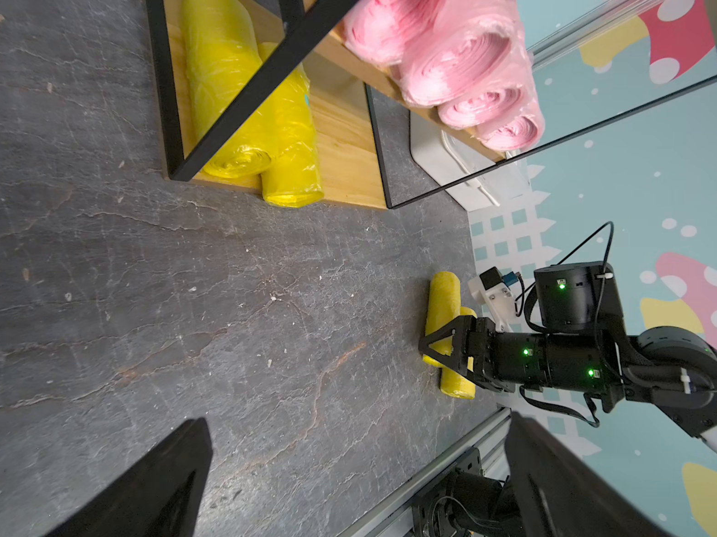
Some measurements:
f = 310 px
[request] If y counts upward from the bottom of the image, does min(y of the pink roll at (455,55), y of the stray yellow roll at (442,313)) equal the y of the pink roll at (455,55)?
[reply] no
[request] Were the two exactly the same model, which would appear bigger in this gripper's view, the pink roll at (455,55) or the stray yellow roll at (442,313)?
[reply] the pink roll
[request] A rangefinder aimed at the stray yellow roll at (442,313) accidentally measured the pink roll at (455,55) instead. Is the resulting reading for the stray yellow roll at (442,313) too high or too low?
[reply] too low
